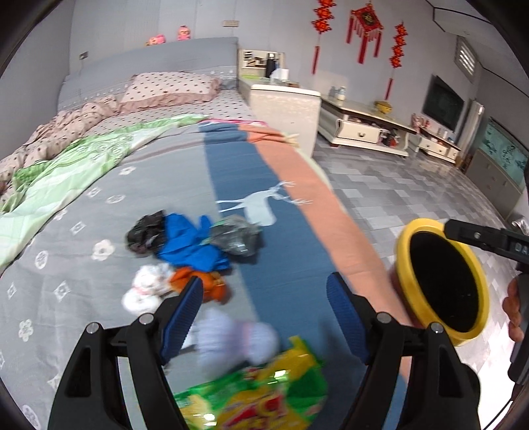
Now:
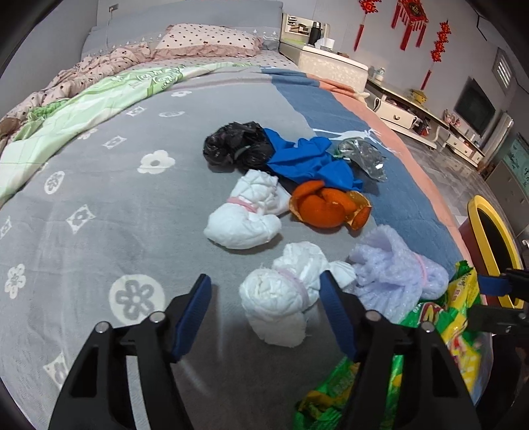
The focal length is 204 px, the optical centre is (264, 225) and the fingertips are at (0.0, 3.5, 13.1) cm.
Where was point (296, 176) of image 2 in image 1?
[176, 263]
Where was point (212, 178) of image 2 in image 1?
[134, 263]
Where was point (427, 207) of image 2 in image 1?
[320, 260]
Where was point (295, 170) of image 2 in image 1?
[175, 258]
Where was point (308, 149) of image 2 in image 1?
[182, 241]
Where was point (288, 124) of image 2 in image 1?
[199, 198]
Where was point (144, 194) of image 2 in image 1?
[96, 276]
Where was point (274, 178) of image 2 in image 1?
[165, 265]
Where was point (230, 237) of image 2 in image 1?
[132, 310]
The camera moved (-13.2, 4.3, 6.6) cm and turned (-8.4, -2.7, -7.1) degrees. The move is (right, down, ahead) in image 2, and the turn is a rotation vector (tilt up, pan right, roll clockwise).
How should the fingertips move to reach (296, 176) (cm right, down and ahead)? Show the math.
Match in image 1: (176, 263)
Lens distortion: too large to triangulate
Depth ≈ 17.8 cm
Right of the camera ≈ 2.9 cm
Down from the camera ≈ -4.4 cm
From the fingertips = (right, down, depth) - fingertips = (2.9, -4.4, 17.8) - (0.0, 3.5, 13.1) = (2.9, -7.9, 4.7) cm
If I closed now, would that point be between the fingertips? no
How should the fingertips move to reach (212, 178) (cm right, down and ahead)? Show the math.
Match in image 1: (134, 263)
Lens distortion: too large to triangulate
Depth ≈ 20.5 cm
Right of the camera ≈ -5.4 cm
Down from the camera ≈ -4.9 cm
From the fingertips = (right, down, depth) - fingertips = (-5.4, -4.9, 20.5) - (0.0, 3.5, 13.1) = (-5.4, -8.4, 7.4) cm
If I closed now, would that point be between the fingertips? no
